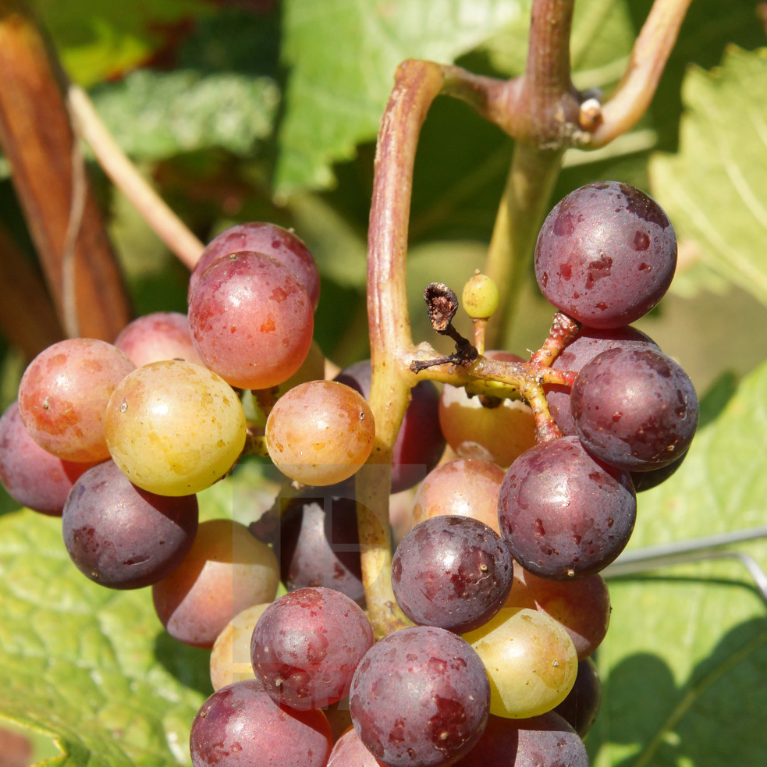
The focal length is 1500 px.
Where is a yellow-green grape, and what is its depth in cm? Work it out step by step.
Location: (174, 427)
Endpoints: (105, 417), (244, 438)
Span in pixels = √((244 − 105)² + (438 − 417)²) = 141 px
Physical span ≈ 1.6 cm
Distance from the camera = focal length × physical span / span in pixels = 1500 × 1.6 / 141 = 17.0 cm
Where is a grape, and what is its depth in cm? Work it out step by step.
Location: (606, 253)
Endpoints: (579, 319), (633, 188)
Span in pixels = √((633 − 579)² + (319 − 188)²) = 142 px
Physical span ≈ 1.5 cm
Distance from the camera = focal length × physical span / span in pixels = 1500 × 1.5 / 142 = 15.8 cm
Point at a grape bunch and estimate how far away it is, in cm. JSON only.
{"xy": [354, 694], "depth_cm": 15.8}
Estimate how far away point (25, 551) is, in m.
0.242
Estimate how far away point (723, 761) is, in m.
0.239
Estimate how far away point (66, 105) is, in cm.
24.5
